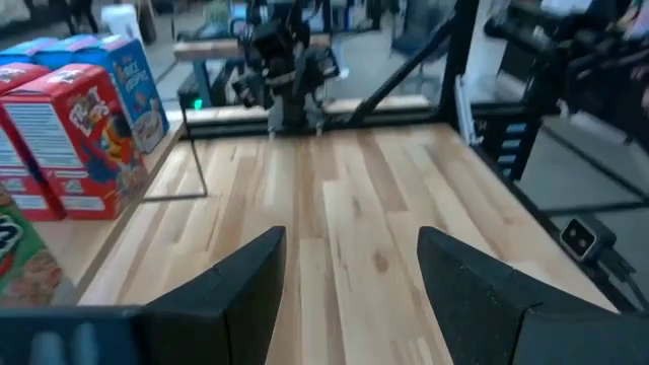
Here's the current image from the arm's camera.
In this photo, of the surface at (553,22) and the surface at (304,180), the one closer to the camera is the surface at (304,180).
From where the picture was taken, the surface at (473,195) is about 56 cm away.
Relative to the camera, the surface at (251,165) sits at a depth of 66 cm.
